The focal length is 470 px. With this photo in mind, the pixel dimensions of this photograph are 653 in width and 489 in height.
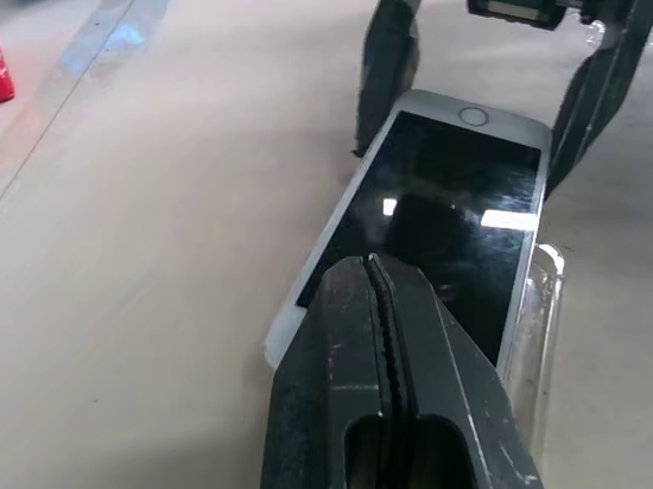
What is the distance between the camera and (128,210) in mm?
175

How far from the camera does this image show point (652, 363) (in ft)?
0.393

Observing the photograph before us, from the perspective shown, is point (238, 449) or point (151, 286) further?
point (151, 286)

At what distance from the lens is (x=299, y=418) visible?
5.8cm

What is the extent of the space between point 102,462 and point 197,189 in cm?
10.2

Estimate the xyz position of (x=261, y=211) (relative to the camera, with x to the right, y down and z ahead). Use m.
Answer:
(-0.023, -0.012, 0.169)

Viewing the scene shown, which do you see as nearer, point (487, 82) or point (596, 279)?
point (596, 279)

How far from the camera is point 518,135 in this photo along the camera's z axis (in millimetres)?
155

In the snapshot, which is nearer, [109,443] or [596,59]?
[109,443]

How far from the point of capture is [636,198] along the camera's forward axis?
161 millimetres

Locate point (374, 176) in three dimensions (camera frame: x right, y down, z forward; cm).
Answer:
(1.5, -2.2, 14.9)

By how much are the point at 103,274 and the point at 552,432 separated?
0.138 m

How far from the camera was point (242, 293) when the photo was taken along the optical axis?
0.469ft

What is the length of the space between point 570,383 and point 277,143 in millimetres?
140

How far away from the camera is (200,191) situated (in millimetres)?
179

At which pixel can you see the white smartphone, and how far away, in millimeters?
[441, 217], 138 millimeters

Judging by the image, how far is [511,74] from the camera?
0.220 m
